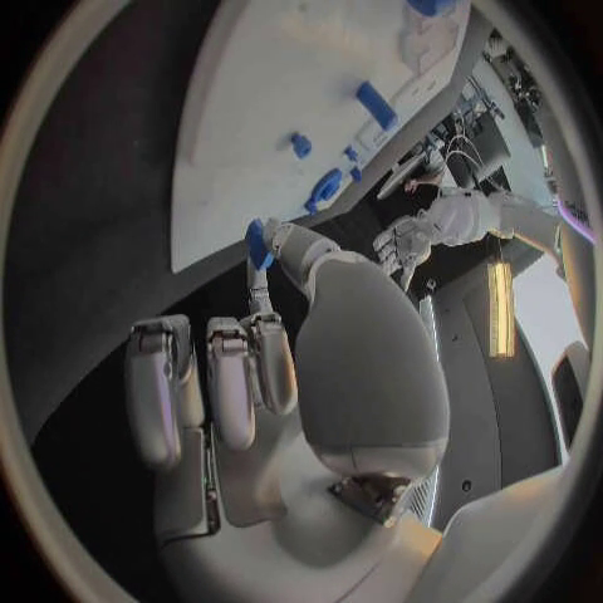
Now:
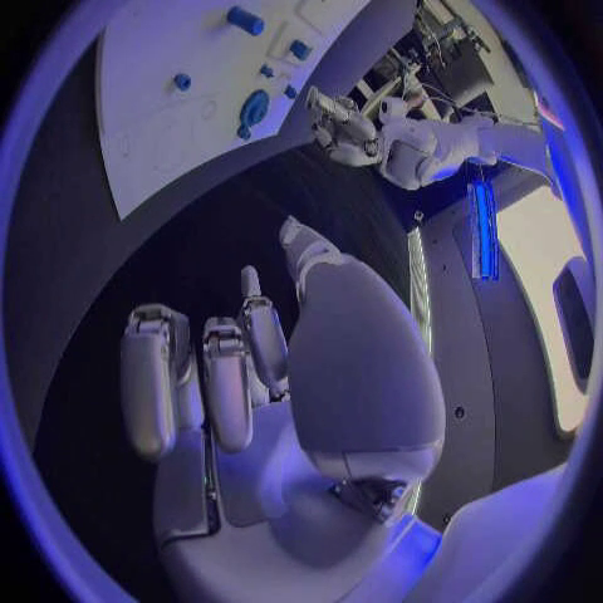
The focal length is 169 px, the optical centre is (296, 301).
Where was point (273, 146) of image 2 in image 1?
[320, 217]
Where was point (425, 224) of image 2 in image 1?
[437, 292]
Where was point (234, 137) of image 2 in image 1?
[300, 208]
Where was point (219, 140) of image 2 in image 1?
[289, 209]
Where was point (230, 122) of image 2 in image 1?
[304, 194]
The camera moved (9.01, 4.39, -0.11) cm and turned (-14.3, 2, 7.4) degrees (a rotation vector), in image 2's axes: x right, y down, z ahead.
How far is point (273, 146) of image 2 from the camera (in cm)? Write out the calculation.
Match in image 1: (320, 217)
Lens distortion: too large to triangulate
Estimated depth: about 41.3 cm
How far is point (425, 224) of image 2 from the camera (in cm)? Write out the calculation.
Match in image 1: (437, 292)
Lens distortion: too large to triangulate
Estimated depth: about 229.2 cm
